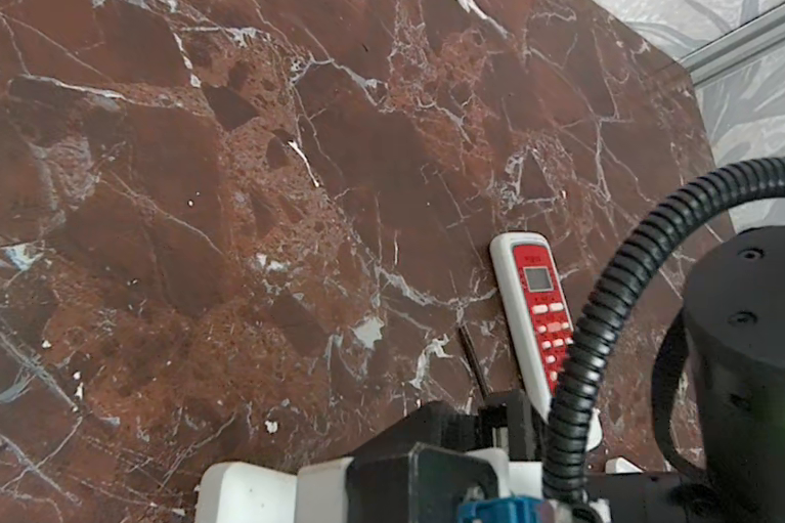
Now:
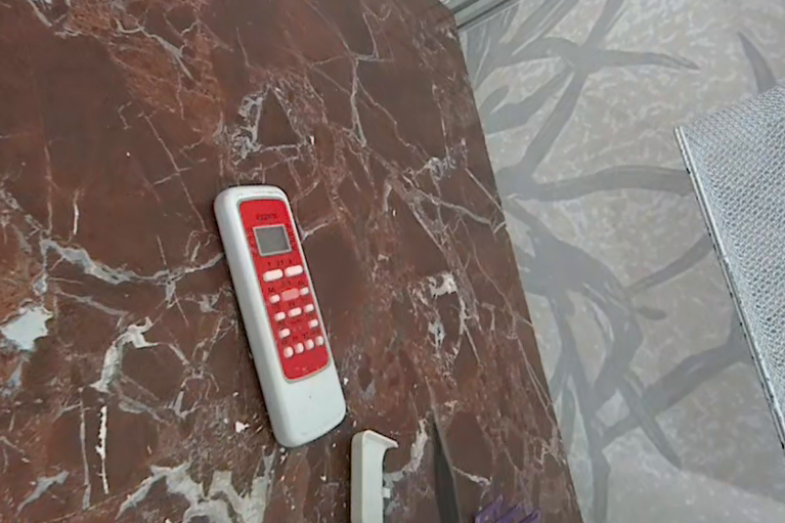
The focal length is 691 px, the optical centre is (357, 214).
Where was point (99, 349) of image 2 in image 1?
[414, 354]
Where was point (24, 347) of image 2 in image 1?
[367, 346]
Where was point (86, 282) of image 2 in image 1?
[404, 302]
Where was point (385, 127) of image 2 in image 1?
[627, 183]
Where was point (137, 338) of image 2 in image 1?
[438, 349]
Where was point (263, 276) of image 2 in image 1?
[532, 309]
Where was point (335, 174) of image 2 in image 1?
[583, 225]
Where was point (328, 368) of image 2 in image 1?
hidden
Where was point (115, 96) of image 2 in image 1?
[418, 158]
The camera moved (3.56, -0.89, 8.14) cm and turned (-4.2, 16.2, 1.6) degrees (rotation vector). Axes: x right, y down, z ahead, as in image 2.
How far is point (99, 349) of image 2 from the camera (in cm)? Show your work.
In image 1: (414, 354)
Lens distortion: small, but non-square pixels can throw off triangulation
Estimated depth: about 29.5 cm
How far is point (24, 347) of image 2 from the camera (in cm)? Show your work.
In image 1: (367, 346)
Lens distortion: small, but non-square pixels can throw off triangulation
Estimated depth: about 26.8 cm
